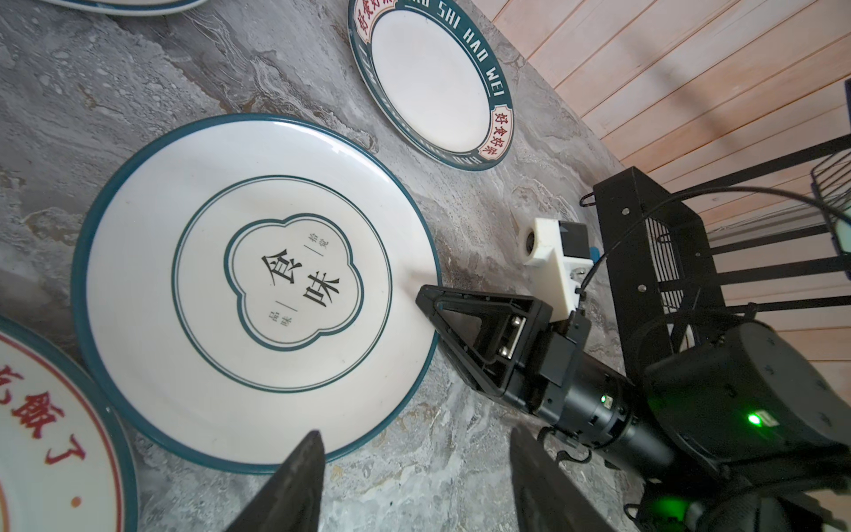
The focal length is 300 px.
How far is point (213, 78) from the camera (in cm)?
19.9
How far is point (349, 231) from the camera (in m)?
0.22
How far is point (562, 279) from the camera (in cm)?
22.2
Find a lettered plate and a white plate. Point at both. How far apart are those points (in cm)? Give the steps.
Lettered plate: at (255, 257), depth ≈ 18.4 cm
White plate: at (66, 462), depth ≈ 12.2 cm
Offset across the image ≈ 9.3 cm
Depth offset = 18.4 - 12.2 = 6.2 cm
Total distance = sqrt(offset across the image^2 + depth offset^2) = sqrt(9.3^2 + 6.2^2) = 11.2 cm
